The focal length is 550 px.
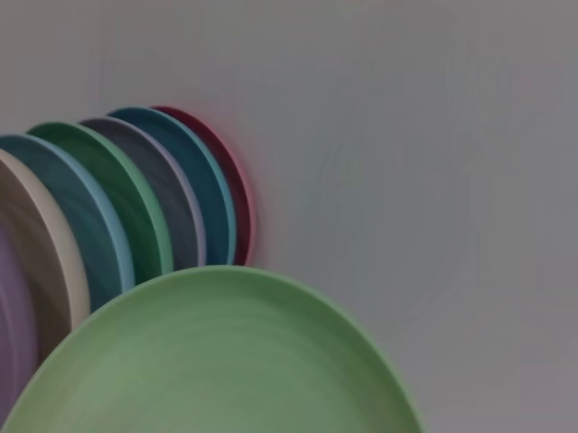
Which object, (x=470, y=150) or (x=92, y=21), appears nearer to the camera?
(x=470, y=150)

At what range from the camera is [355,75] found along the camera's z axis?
1.340 feet

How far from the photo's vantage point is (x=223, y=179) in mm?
444

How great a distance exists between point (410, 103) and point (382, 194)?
6.9cm

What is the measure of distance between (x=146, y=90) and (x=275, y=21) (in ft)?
0.48

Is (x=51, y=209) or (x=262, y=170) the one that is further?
(x=262, y=170)

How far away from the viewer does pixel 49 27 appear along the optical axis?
1.807 ft

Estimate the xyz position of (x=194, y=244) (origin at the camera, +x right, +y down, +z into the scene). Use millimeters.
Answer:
(-76, 20, 412)

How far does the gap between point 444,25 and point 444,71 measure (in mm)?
30

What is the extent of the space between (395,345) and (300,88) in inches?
8.47

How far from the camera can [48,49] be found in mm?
556

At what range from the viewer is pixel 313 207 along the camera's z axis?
442 millimetres

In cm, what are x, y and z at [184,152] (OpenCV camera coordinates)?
(-8.9, -5.2, 43.9)

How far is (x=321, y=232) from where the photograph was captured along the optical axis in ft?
1.45

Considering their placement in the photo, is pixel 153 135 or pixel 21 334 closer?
pixel 21 334

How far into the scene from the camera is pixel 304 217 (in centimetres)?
44.7

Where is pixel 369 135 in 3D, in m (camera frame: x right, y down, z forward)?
(0.056, -0.062, 0.410)

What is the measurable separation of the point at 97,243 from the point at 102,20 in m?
0.26

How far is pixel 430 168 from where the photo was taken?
0.39 meters

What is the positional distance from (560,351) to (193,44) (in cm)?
37.1

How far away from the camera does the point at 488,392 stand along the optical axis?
15.78 inches
